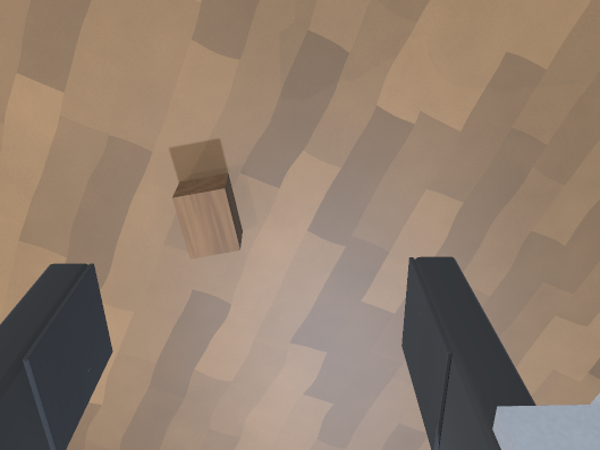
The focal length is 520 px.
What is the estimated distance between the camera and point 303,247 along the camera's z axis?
10.00 inches

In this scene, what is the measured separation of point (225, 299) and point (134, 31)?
132mm

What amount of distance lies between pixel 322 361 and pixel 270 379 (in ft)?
0.101

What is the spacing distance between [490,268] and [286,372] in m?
0.121

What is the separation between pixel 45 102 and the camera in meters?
0.219

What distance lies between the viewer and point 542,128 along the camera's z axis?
23.4cm

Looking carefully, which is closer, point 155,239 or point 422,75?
point 422,75

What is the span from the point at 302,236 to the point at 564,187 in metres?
0.126

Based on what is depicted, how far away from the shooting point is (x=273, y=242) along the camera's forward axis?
0.827ft

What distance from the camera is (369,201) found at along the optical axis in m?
0.245

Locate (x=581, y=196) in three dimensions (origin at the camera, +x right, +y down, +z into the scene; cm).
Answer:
(13.4, -1.4, 24.9)

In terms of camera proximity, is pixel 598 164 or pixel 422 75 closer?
pixel 422 75

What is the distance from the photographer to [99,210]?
24.1cm

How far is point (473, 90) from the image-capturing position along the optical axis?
225 mm

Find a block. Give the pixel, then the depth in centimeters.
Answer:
(208,215), 22.3 centimeters

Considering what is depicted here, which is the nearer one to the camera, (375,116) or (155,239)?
(375,116)

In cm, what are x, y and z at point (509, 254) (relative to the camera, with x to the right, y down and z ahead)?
(10.5, 1.5, 26.1)

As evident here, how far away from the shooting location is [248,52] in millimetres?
215
